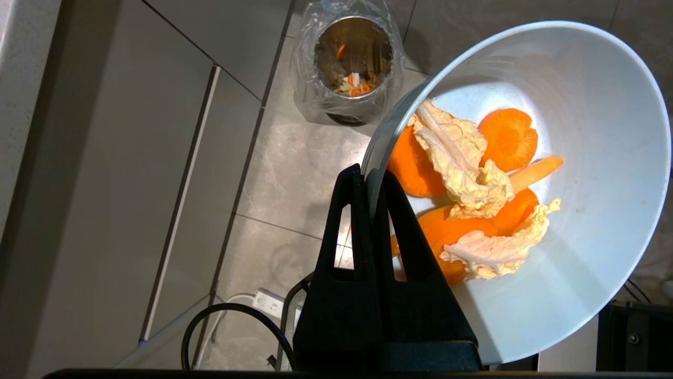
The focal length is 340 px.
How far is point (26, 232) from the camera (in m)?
0.35
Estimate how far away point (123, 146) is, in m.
0.46
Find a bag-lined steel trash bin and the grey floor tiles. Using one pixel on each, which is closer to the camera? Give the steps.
Bag-lined steel trash bin: at (349, 63), depth ~ 99.3 cm
Grey floor tiles: at (294, 174), depth ~ 109.7 cm
Compare the depths: 99.3 < 109.7
Closer to the camera: bag-lined steel trash bin
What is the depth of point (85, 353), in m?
0.52
